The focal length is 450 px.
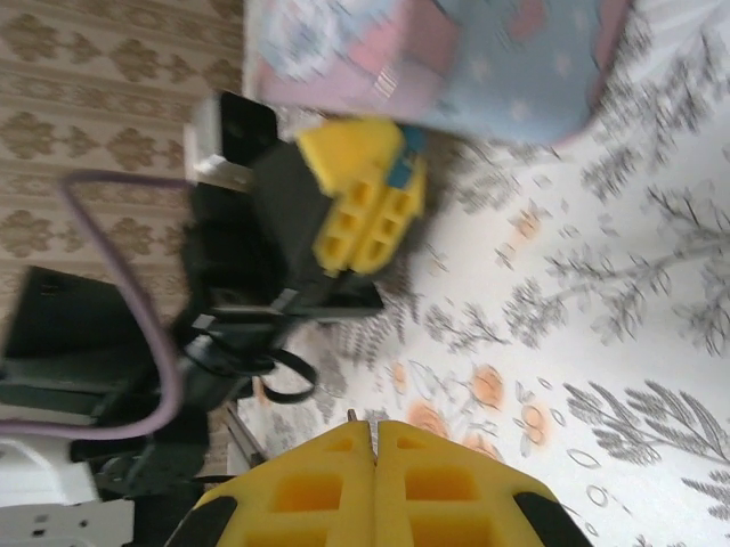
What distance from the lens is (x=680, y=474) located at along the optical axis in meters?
0.119

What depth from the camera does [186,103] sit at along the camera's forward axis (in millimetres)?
732

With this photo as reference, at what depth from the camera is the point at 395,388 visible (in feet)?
0.839

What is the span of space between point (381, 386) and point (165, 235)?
57.1cm

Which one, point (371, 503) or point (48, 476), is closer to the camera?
point (371, 503)

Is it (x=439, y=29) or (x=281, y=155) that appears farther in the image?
(x=281, y=155)

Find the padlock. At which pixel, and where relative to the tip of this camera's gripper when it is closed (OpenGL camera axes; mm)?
[402, 172], offset (13, 76, -88)

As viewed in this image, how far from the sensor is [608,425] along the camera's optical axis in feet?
0.453

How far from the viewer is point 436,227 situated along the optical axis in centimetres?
22.4

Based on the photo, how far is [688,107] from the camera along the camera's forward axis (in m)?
0.120

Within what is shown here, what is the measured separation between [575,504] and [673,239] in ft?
0.301

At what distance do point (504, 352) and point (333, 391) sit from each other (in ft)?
0.616

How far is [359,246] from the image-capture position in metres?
0.194

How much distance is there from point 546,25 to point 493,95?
0.024 m

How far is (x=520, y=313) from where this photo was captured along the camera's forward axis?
0.566 ft

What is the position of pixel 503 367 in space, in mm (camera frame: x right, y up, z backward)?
(55, -38, -180)

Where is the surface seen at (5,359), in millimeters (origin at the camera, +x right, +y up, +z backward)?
(-155, -37, -188)

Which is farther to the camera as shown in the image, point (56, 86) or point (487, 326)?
point (56, 86)
